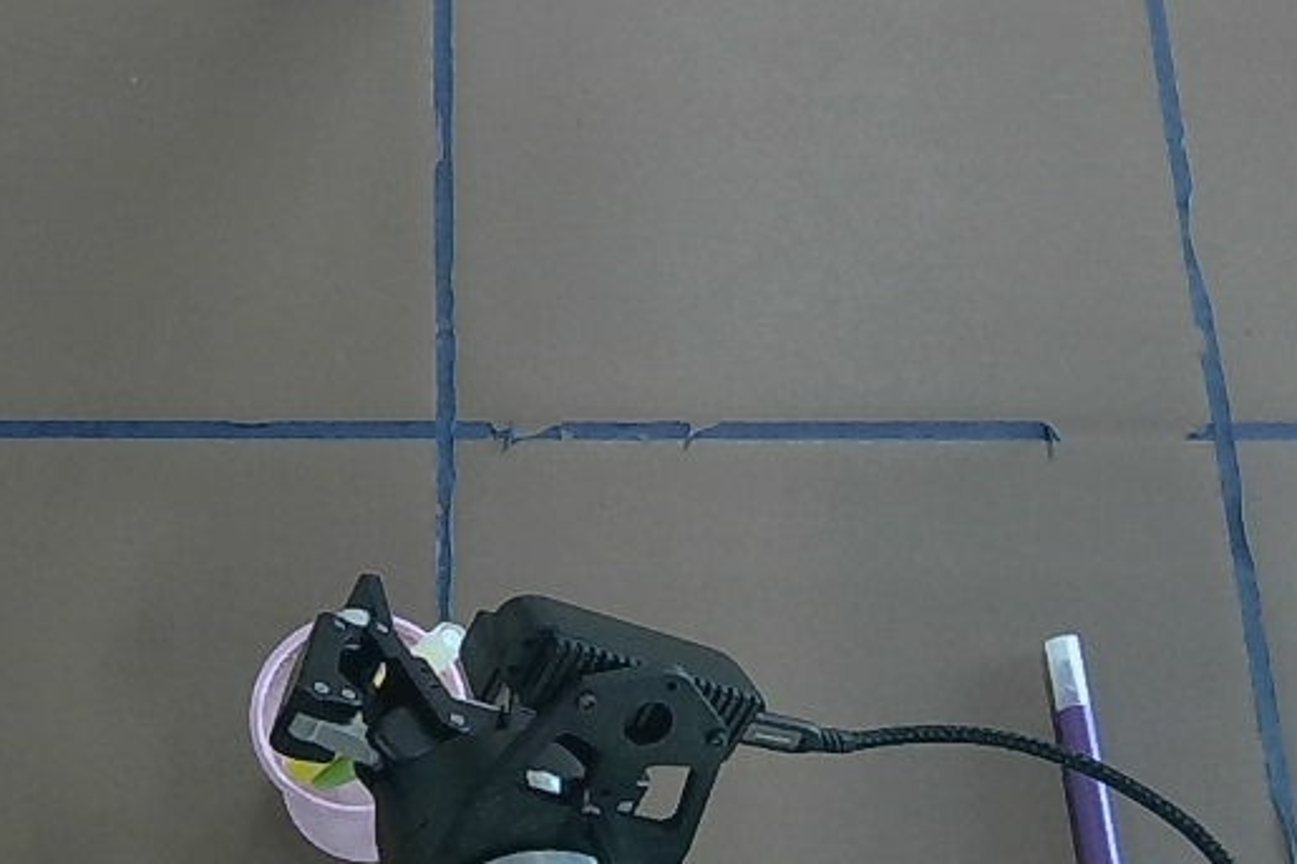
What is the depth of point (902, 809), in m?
0.828
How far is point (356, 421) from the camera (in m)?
0.898
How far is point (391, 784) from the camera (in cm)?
57.1
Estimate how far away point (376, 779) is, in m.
0.582
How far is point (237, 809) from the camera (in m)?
0.827
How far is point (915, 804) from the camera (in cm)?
82.9
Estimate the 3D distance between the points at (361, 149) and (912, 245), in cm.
30.1
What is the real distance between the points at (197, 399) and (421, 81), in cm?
23.0
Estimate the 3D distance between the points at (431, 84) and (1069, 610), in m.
0.445
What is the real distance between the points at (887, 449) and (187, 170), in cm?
40.1
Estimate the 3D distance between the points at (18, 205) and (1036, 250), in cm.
54.3
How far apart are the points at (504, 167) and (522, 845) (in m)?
0.534
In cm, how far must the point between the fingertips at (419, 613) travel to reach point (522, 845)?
18.6
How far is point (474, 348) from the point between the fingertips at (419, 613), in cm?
26.2
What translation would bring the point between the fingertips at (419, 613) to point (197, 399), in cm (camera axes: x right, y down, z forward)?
-12.1, -11.3, 21.1
